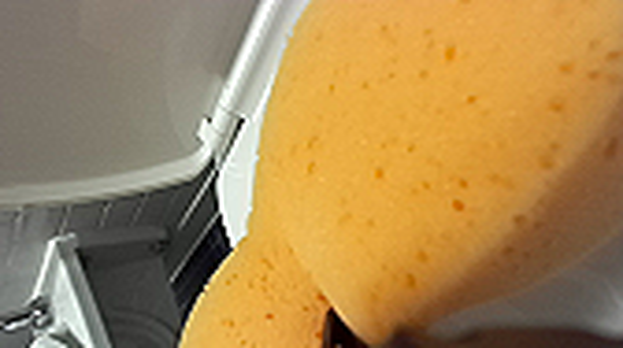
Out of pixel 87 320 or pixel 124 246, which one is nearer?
pixel 87 320

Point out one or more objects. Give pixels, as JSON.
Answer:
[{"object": "sponge", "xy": [417, 168]}]

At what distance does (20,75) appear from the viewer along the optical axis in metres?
0.200

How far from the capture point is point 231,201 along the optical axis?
0.293m

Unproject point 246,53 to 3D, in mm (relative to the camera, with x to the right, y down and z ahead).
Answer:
(-43, -94, 247)

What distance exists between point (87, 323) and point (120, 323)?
158 millimetres

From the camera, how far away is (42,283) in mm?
764

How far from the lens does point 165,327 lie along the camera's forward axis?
2.689ft

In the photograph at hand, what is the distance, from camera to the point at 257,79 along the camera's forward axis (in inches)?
10.02

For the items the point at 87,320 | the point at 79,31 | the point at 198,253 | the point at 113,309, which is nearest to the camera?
the point at 79,31

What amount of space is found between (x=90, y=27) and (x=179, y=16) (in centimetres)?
5.6

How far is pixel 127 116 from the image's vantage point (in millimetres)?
252

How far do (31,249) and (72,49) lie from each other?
68.5 centimetres

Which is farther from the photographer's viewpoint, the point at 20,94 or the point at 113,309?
the point at 113,309

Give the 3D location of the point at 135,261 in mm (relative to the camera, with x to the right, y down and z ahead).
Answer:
(-461, 232, 889)

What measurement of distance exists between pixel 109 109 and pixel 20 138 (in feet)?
0.194

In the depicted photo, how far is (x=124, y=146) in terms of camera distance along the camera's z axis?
26.4 cm

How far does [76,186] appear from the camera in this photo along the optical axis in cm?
25.6
